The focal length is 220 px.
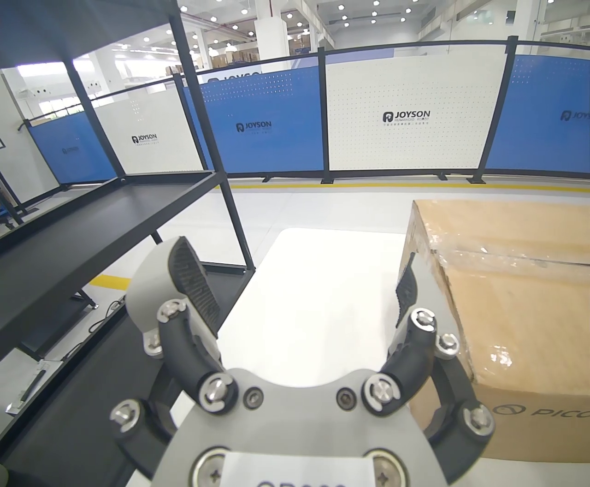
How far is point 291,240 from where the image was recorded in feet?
1.756

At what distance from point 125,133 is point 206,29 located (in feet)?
9.870

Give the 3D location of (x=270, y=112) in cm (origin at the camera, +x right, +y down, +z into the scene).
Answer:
(-27.4, -124.5, 206.2)

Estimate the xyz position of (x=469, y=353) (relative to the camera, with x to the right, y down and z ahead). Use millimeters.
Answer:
(101, 65, 125)

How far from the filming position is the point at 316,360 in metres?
0.297

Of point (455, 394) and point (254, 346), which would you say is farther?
point (254, 346)

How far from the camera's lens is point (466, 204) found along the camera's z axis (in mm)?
263

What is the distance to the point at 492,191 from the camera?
1.887m

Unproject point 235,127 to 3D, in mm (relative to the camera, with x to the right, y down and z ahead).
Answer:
(-650, -1171, 2193)

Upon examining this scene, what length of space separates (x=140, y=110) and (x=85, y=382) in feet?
8.896

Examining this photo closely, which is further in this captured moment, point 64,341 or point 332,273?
point 64,341

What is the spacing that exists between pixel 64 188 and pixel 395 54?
167.89 inches

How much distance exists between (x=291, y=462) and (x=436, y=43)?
2471mm

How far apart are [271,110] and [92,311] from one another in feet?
6.773

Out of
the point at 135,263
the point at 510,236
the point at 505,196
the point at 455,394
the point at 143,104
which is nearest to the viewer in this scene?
the point at 455,394

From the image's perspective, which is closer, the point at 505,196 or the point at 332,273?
the point at 332,273

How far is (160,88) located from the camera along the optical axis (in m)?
2.074

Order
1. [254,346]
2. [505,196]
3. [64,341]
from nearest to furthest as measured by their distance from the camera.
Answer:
[254,346] < [64,341] < [505,196]

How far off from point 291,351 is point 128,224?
1.177ft

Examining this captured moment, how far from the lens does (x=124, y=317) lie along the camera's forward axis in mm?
653

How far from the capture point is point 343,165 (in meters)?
2.240

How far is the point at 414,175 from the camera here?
2.252 m

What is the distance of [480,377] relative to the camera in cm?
11.5
